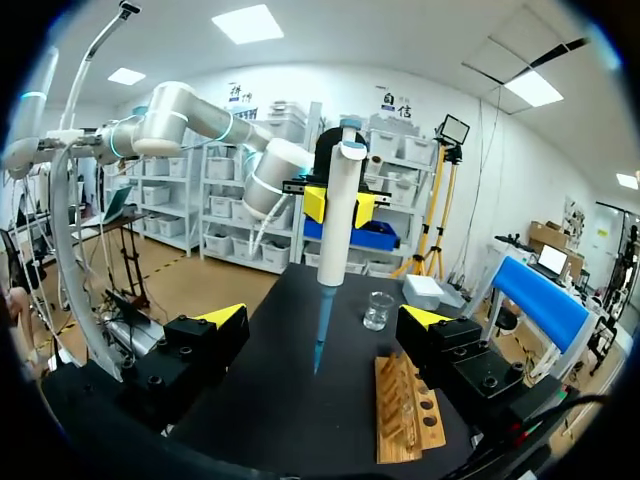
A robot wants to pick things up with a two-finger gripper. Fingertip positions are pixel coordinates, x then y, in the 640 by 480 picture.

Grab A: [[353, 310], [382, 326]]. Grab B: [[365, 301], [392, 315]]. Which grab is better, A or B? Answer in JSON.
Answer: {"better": "B", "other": "misses"}

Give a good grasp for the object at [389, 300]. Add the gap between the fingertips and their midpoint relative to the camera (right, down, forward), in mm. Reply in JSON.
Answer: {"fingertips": [[363, 303], [394, 312]], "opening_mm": 84, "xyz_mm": [139, 189, 499]}

